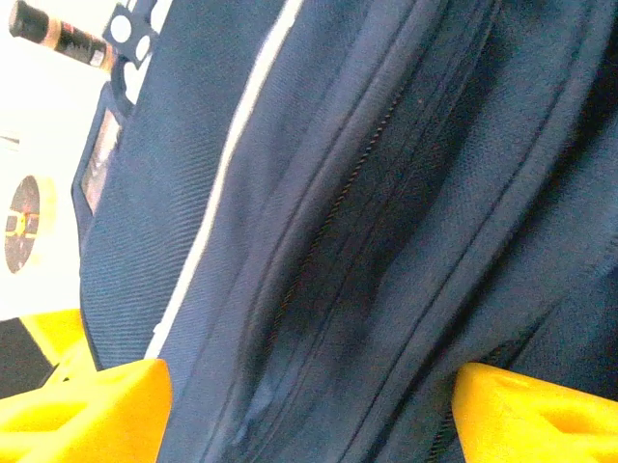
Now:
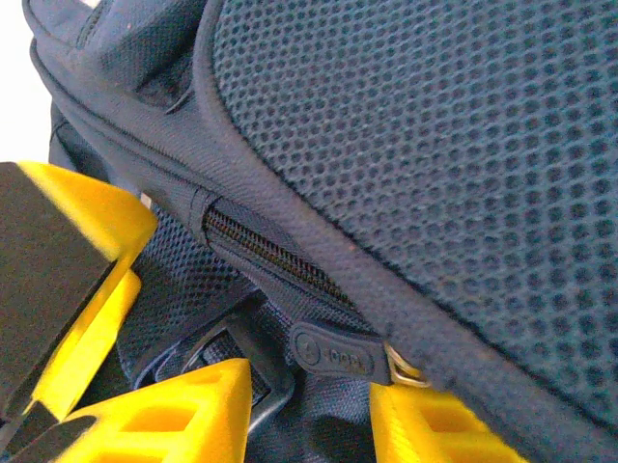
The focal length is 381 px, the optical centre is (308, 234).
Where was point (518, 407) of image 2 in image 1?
on the gripper
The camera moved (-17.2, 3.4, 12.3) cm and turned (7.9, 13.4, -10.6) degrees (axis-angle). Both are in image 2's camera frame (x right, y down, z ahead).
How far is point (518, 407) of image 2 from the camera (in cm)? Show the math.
Match in image 1: it moves with the camera, so can't triangulate
Estimated depth ≈ 5.4 cm
